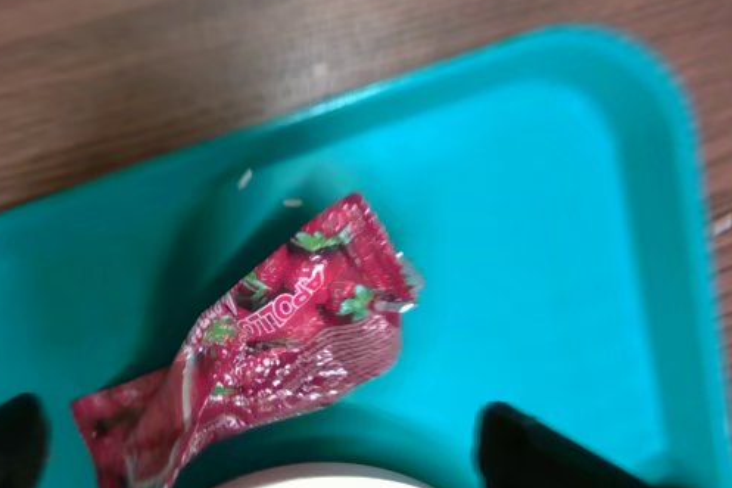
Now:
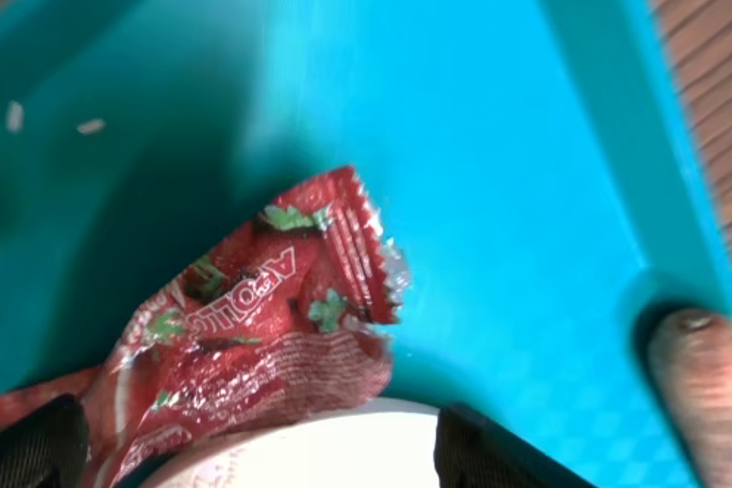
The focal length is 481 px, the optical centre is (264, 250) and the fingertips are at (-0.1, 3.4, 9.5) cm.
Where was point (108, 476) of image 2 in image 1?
[178, 455]
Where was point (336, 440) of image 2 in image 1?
out of view
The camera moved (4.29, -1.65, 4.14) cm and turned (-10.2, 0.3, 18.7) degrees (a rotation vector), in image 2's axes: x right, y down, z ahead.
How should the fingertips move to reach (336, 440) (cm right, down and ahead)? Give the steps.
Match in image 1: out of view, so can't triangulate
Depth by eye ≈ 15.8 cm
Right of the camera = (x - centre x) * depth / focal length = (336 - 264) * 15.8 / 481 = 2.4 cm
Down from the camera = (y - centre y) * depth / focal length = (440 - 250) * 15.8 / 481 = 6.2 cm
From the fingertips = (right, down, depth) - fingertips = (2.4, 6.2, 15.8) - (-0.1, 3.4, 9.5) = (2.5, 2.8, 6.3) cm
Would the fingertips close on that exact spot? no
